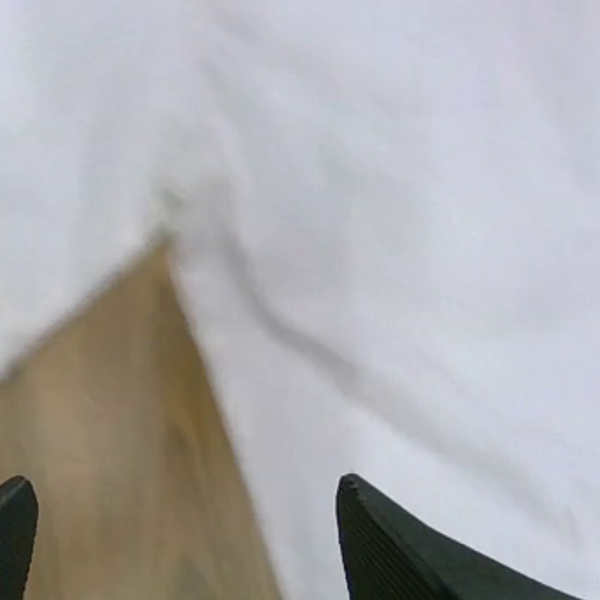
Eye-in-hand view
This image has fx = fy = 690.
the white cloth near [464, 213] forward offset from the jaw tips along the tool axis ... 8.9 centimetres
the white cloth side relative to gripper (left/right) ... Right
